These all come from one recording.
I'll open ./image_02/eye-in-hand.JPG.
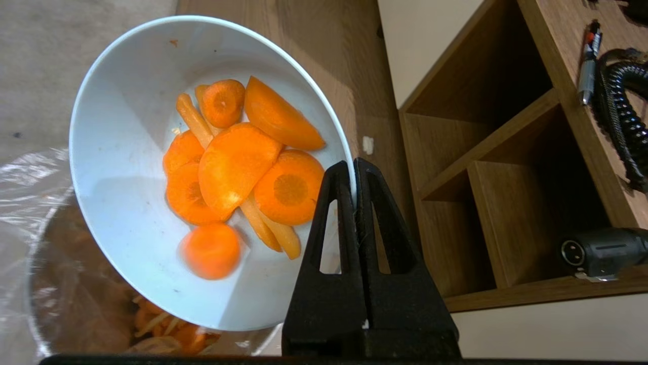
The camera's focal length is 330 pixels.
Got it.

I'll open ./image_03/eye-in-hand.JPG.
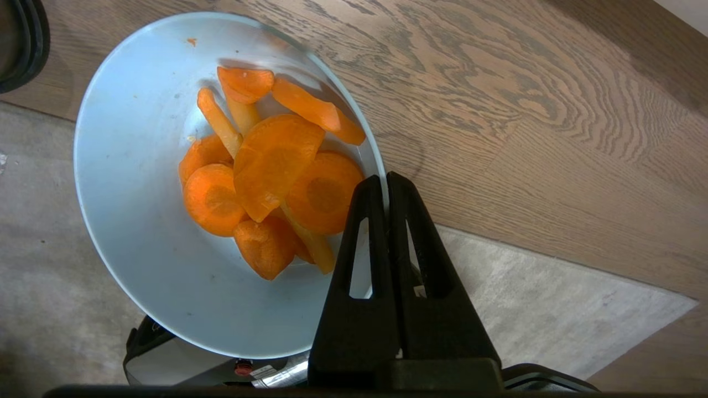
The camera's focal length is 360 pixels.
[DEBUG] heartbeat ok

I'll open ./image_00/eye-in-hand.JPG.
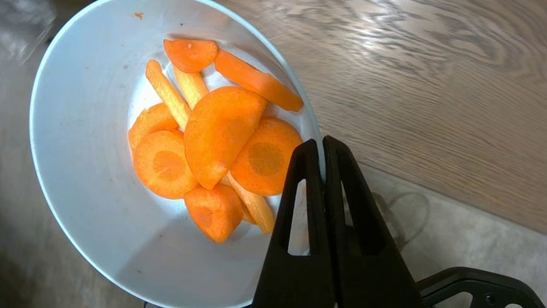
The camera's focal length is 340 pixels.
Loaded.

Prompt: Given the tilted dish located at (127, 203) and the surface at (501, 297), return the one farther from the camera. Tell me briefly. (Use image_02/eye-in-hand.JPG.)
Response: the surface at (501, 297)

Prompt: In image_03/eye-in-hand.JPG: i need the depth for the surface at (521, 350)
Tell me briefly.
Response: The depth is 1090 mm.

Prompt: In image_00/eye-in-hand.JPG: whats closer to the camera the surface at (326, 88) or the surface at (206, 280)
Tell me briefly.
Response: The surface at (206, 280) is nearer.

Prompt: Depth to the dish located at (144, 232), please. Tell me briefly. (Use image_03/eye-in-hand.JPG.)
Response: 154 mm.

